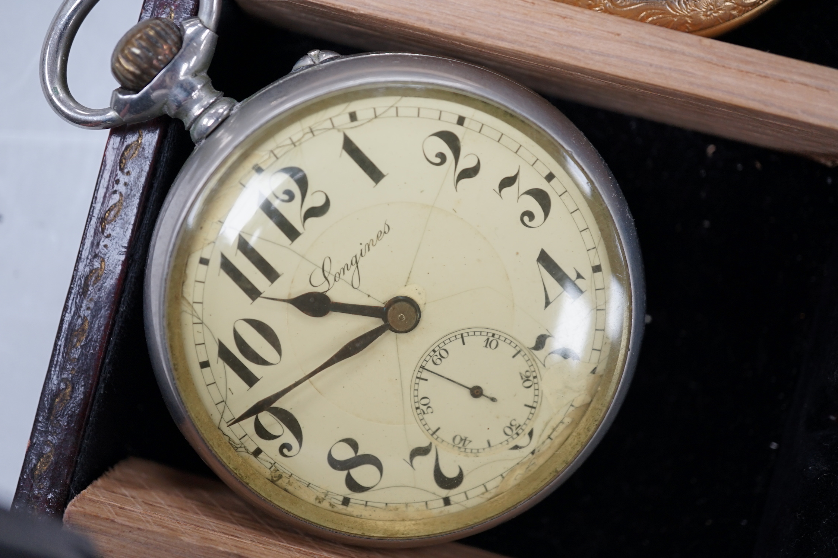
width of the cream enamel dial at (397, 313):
1.8in.
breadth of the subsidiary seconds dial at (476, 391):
0.5in.
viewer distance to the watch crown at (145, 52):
3.0in.
